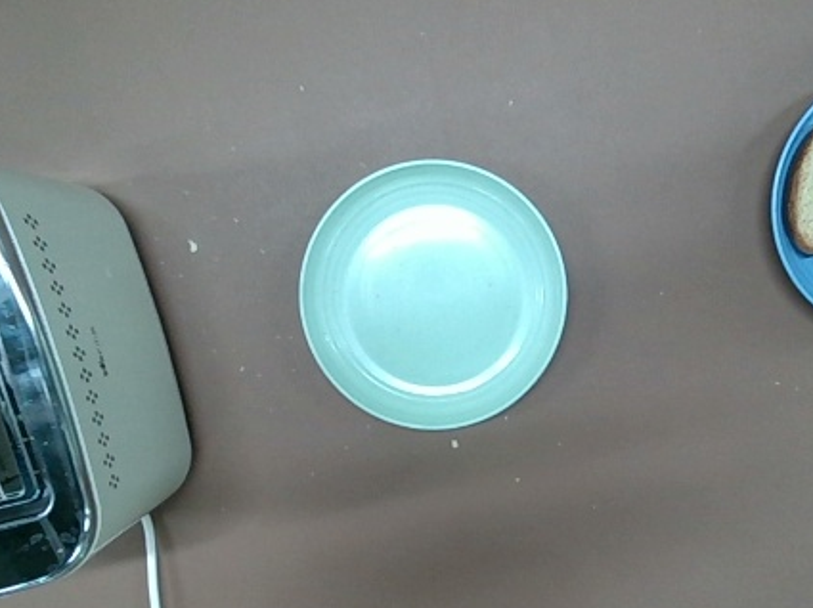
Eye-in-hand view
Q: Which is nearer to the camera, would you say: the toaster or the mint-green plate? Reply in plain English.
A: The toaster sits closer.
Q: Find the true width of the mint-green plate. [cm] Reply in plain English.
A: About 19.7 cm.
